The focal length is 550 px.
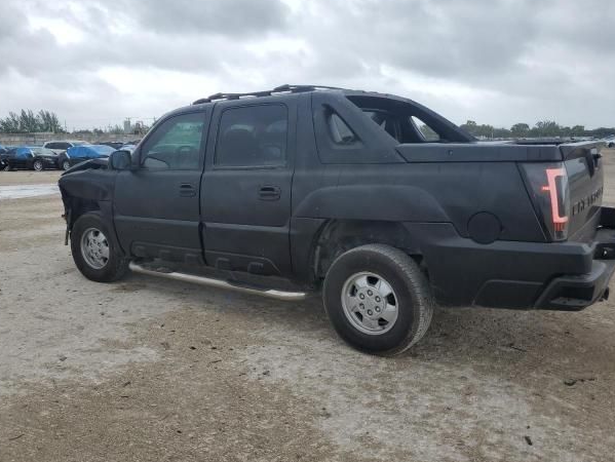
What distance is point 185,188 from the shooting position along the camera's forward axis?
480 cm

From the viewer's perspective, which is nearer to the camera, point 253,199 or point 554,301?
point 554,301

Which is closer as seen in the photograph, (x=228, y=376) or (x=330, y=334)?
(x=228, y=376)

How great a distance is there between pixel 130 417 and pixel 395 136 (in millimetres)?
3270

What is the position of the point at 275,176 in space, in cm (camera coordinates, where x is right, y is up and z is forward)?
(-25, 43, 423)

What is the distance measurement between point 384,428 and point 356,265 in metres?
1.20

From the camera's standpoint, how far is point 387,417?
2988 mm

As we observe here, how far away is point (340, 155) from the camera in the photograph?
3953mm

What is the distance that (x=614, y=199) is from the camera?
12.4 meters

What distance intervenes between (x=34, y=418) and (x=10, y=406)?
251 millimetres

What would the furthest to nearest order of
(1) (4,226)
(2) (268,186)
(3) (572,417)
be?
(1) (4,226) → (2) (268,186) → (3) (572,417)

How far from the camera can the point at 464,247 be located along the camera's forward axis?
3398 mm

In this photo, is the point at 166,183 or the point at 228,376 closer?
the point at 228,376

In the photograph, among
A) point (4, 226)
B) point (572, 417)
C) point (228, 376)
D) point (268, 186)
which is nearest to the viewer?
point (572, 417)

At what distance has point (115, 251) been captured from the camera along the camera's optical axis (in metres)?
5.59

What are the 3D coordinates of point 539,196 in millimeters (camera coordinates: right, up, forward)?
(1352, 201, 3166)

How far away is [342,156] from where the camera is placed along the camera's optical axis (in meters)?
3.94

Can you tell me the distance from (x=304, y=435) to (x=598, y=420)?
5.15 feet

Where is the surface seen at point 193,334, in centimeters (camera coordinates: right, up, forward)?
(-90, -81, 430)

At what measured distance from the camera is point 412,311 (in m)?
3.57

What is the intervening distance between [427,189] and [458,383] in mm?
1237

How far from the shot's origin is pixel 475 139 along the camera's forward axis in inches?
214

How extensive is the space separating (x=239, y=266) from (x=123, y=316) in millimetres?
1127
